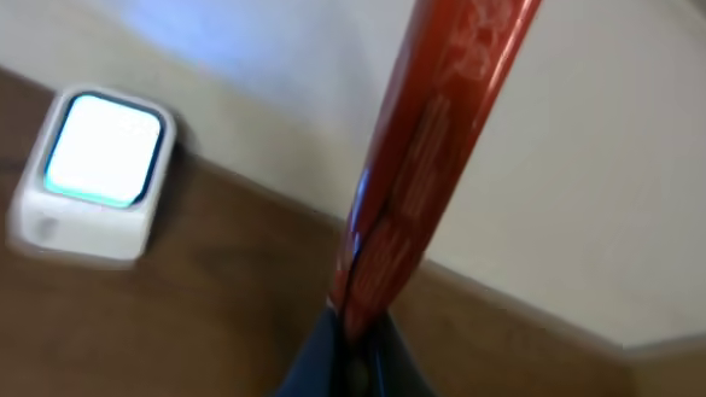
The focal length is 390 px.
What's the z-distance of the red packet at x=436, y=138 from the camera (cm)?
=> 7 cm.
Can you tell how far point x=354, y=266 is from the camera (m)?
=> Somewhere near 0.08 m.
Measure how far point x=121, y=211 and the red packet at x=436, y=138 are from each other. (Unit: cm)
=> My estimate is 30 cm.
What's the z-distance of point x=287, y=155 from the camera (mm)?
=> I'd estimate 392 mm.
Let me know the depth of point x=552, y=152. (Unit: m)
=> It's about 0.34 m away.
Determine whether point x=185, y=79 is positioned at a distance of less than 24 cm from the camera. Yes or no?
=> No.
